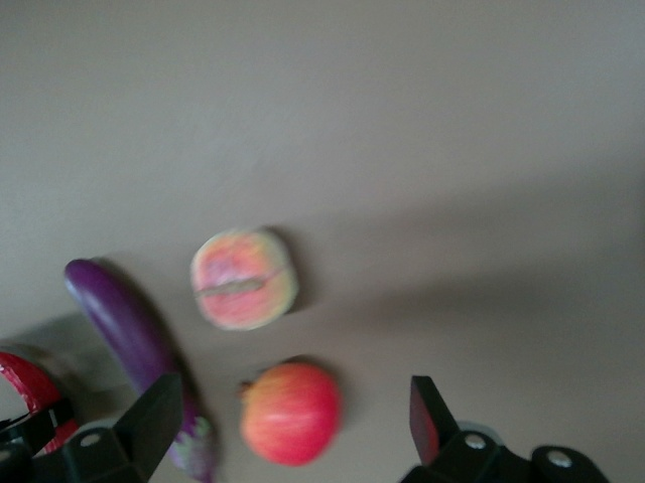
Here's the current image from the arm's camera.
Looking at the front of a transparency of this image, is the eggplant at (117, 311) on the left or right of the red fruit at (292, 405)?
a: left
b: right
a: left
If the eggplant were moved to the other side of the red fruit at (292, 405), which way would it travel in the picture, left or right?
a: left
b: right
b: right
